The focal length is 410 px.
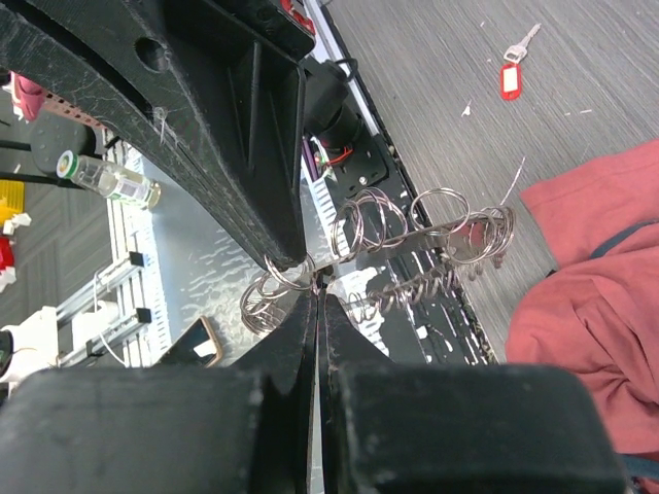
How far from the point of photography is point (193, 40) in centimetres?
13.2

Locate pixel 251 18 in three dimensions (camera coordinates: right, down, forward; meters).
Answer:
(-0.024, -0.079, 0.135)

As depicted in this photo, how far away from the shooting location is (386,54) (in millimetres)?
583

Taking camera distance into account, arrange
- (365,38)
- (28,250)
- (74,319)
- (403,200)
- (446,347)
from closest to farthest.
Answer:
(446,347) < (403,200) < (365,38) < (74,319) < (28,250)

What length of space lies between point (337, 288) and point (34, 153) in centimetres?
140.0

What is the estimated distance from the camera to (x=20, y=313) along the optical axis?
2.589 m

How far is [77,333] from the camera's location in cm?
81.7

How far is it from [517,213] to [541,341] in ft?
0.482

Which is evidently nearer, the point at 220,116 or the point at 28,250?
the point at 220,116

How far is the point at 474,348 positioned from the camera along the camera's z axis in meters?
0.441

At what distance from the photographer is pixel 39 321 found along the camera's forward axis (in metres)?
0.829

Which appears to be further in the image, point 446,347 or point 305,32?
point 446,347

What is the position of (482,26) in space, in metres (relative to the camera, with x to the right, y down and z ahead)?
(0.204, -0.291, 0.516)

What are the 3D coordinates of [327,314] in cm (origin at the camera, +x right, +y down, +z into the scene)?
(0.1, 1.8, 11.6)

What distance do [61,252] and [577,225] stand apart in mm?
2801

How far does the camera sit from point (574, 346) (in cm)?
35.1

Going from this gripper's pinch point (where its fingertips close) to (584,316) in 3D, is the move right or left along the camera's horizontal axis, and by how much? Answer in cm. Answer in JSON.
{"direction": "right", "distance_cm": 22.9}

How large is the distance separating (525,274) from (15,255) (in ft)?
10.960

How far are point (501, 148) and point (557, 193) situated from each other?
0.092m

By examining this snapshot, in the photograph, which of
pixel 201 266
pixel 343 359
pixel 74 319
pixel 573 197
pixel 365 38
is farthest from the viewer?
pixel 74 319

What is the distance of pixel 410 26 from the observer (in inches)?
22.55

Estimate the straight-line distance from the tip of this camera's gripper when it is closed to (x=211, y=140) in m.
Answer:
0.066

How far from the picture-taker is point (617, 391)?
33.4cm

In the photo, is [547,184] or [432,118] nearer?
[547,184]

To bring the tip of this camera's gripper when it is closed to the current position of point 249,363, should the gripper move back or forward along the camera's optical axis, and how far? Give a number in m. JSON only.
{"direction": "back", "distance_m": 0.071}

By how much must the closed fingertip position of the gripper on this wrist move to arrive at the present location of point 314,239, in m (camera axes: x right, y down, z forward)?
(-0.011, -0.035, 0.428)

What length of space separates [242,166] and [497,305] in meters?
0.383
